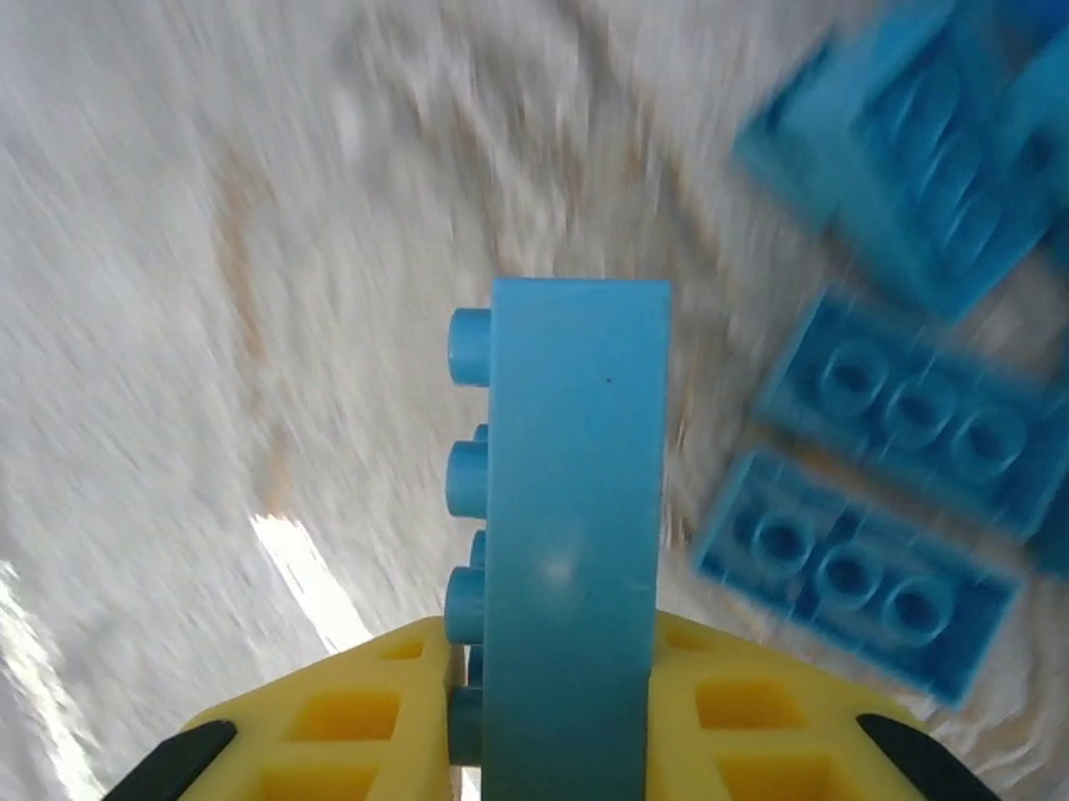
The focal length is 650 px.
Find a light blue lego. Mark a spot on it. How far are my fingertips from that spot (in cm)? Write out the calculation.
Where the fingertips would meet: at (544, 647), depth ≈ 9.3 cm
Light blue lego: at (847, 571), depth ≈ 14.7 cm
Forward = object depth - fingertip depth = 14.7 - 9.3 = 5.4 cm
Right of the fingertips ≈ 7.0 cm
Down from the fingertips ≈ 0.3 cm
Distance = sqrt(forward^2 + right^2 + down^2) = sqrt(5.4^2 + 7.0^2 + 0.3^2) = 8.8 cm
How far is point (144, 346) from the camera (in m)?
0.199
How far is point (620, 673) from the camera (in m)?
0.072
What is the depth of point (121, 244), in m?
0.203
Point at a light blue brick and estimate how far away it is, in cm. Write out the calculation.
Location: (966, 434)
Edge pixels: (892, 479), (948, 352)
Span in the image = sqrt((948 - 892)^2 + (479 - 352)^2) = 139 px
Actual span ≈ 3.1 cm
Distance = focal length * actual span / span in the image = 650 * 3.1 / 139 = 14.5 cm
